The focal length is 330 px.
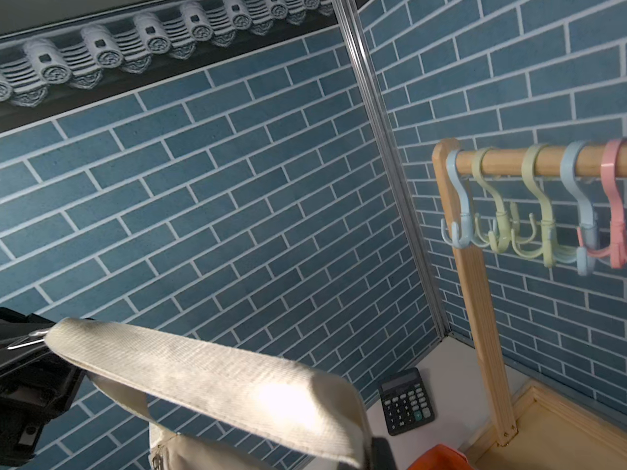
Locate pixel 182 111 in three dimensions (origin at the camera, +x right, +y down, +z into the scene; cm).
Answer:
(-23.2, -20.5, 66.5)

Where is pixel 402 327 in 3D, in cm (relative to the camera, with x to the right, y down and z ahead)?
(26.5, 25.6, 93.3)

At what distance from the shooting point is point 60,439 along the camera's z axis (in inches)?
25.53

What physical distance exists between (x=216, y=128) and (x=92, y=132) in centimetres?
19.3

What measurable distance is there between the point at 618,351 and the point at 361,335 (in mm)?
557

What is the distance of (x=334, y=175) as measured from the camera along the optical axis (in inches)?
31.31

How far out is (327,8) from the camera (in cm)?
74.7

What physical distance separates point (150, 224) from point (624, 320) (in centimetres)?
85.9

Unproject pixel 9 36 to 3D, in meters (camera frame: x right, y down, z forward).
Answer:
(-0.431, -0.263, 0.571)

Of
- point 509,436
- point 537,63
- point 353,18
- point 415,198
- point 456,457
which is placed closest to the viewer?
point 537,63

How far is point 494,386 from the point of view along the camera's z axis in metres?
0.558

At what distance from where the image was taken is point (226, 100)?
0.692 metres

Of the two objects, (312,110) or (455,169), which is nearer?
(455,169)

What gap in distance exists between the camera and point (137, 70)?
0.633 metres

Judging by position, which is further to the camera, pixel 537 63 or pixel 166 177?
pixel 166 177

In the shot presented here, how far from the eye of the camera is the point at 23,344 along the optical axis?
0.276 m

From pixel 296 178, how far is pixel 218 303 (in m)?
0.303

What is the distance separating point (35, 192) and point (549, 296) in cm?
92.9

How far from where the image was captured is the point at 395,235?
0.886 metres

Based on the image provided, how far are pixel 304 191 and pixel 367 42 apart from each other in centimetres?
33.4

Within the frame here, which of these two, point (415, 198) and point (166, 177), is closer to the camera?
point (166, 177)

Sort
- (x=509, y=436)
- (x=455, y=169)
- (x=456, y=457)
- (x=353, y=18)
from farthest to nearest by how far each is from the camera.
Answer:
1. (x=353, y=18)
2. (x=509, y=436)
3. (x=456, y=457)
4. (x=455, y=169)

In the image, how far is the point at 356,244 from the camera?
0.841 m
